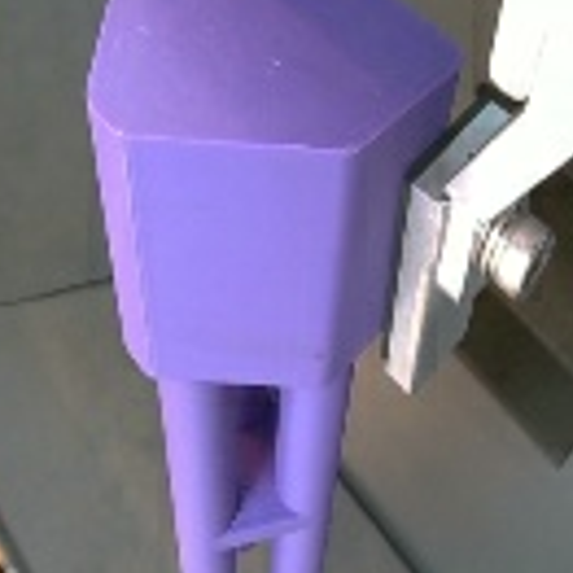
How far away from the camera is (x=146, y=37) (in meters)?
0.110

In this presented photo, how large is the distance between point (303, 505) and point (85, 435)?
0.390 metres

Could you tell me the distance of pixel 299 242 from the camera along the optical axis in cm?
10.5

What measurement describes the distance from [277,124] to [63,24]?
0.445 meters

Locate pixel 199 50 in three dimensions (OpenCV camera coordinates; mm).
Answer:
(-13, -27, 108)

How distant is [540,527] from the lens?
1.358 ft

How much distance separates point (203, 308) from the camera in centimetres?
11.5

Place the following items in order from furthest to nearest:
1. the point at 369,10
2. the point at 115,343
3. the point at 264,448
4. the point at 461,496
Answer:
the point at 115,343, the point at 461,496, the point at 264,448, the point at 369,10

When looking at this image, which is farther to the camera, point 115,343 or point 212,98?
point 115,343

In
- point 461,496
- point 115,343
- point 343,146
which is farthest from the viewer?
point 115,343

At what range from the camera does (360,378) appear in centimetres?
48.3

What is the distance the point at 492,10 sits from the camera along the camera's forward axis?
421 mm

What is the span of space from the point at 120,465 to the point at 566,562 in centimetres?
31.2

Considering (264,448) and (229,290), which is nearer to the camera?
(229,290)

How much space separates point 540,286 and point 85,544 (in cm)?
33.4

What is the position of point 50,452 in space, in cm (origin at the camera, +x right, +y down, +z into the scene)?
(-18.0, 9.5, 51.2)

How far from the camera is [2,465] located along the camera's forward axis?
0.511m

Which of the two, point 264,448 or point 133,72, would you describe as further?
point 264,448

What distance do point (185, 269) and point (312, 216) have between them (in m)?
0.022

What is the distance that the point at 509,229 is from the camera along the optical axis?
0.105 metres

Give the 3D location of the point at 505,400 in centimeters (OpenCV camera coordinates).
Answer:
(12.5, 4.9, 38.7)

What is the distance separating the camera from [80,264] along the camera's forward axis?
0.565 meters

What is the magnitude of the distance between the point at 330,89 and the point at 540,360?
13.07 inches
